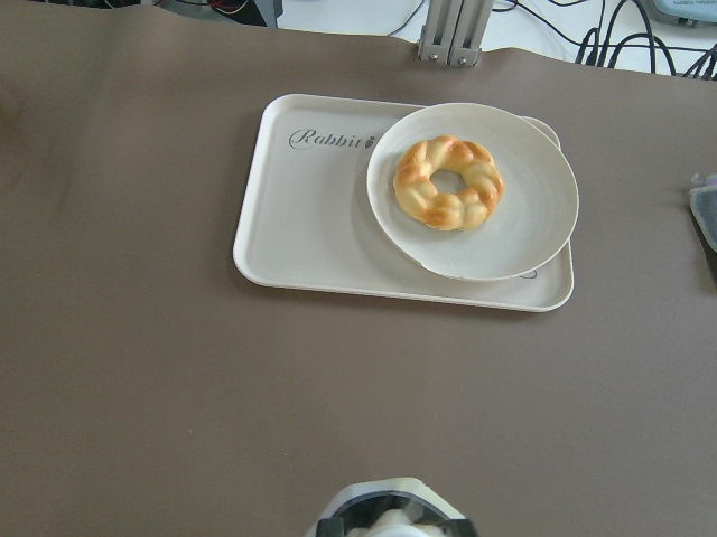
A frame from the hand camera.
Prompt: Depth of point (168,151) from the viewer?
Response: 52.3cm

Prompt: Please tell me the depth of point (621,165) as seen from the camera.
Response: 54.5cm

Prompt: What is the true 3D distance from point (410,281) to point (6,359)?
Response: 34.5cm

Prompt: What is the depth value of point (410,281)?
Response: 47.2cm

Prompt: Measure how far point (621,165) and point (168,151) are from each other.
Response: 46.6cm

